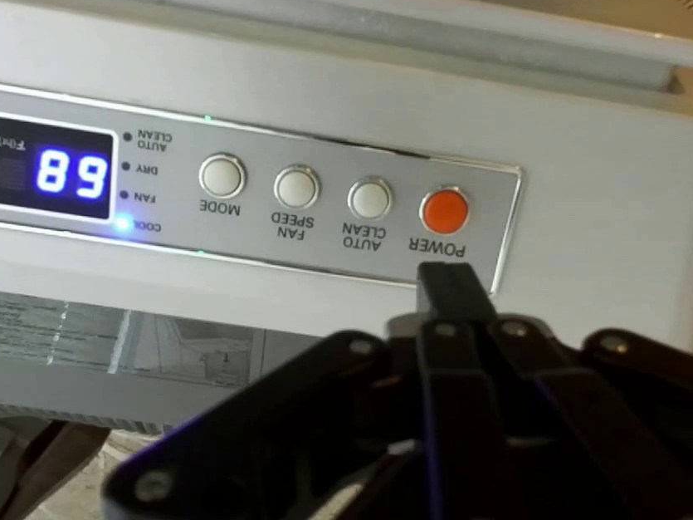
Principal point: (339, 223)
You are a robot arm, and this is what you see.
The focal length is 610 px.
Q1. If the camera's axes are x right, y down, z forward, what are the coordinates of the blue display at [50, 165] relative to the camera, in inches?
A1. -3.8, -0.8, 8.1

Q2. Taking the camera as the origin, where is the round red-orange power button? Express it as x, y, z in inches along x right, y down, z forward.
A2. 1.4, -0.3, 8.3

